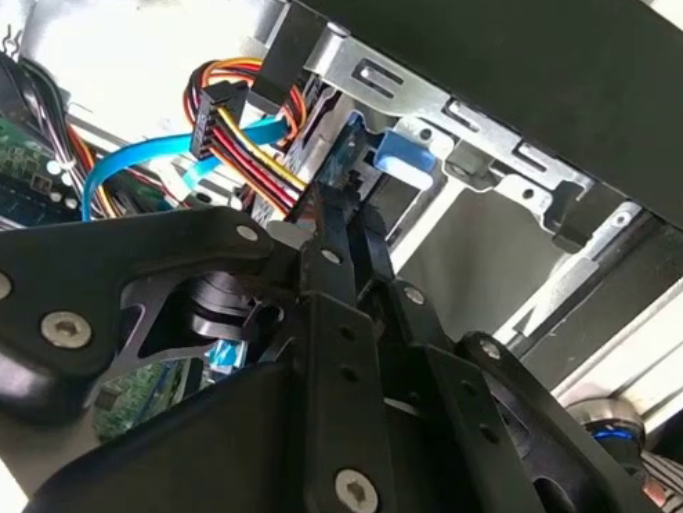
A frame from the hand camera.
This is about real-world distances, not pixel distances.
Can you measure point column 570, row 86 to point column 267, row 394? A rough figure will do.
0.10m
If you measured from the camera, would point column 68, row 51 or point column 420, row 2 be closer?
point column 420, row 2
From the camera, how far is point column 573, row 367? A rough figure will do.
0.18m
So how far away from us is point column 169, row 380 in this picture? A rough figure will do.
0.36m
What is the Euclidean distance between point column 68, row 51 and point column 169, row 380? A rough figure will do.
0.21m
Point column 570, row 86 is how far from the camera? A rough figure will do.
0.13m
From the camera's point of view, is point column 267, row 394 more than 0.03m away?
yep
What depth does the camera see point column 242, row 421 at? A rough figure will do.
0.07m
